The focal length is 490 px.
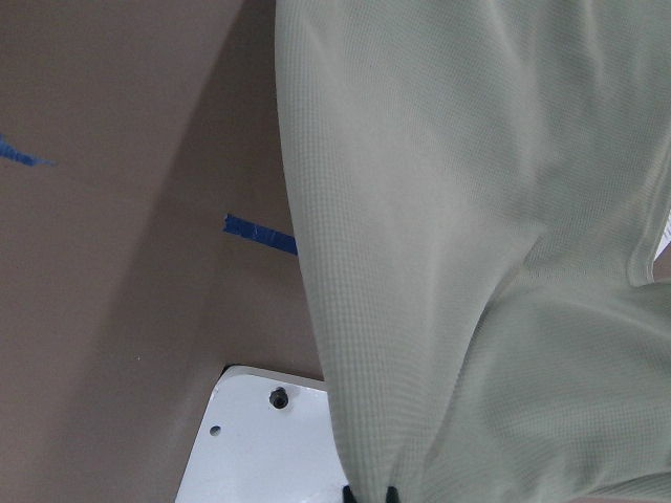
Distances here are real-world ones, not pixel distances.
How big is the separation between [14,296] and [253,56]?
0.183 m

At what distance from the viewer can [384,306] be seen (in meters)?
0.171

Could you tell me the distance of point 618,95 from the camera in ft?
1.074

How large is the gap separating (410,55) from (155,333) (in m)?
0.215

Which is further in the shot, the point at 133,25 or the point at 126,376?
the point at 126,376

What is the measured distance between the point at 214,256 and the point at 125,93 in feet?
0.323

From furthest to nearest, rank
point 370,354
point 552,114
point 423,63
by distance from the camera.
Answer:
point 552,114 → point 423,63 → point 370,354

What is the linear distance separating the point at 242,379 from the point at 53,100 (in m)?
0.180

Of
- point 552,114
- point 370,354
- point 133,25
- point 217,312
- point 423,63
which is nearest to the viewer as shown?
point 370,354

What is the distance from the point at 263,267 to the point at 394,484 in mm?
173

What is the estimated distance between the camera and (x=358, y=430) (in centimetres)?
14.4

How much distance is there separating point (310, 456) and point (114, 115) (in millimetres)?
229

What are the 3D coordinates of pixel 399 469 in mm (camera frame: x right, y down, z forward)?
(19, 65, 146)

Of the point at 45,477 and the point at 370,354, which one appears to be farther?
the point at 45,477

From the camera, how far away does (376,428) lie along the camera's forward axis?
0.477 feet

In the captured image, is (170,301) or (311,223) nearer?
(311,223)

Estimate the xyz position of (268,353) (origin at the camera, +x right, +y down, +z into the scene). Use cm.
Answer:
(-4.2, 6.3, 30.8)

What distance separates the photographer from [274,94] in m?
0.275

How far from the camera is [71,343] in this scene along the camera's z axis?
273 millimetres

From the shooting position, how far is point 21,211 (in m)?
0.252

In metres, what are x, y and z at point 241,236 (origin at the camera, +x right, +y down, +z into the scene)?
(-0.055, -0.011, 0.285)

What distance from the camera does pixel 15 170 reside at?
0.248 metres

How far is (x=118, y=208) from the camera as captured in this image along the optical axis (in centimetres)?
26.5
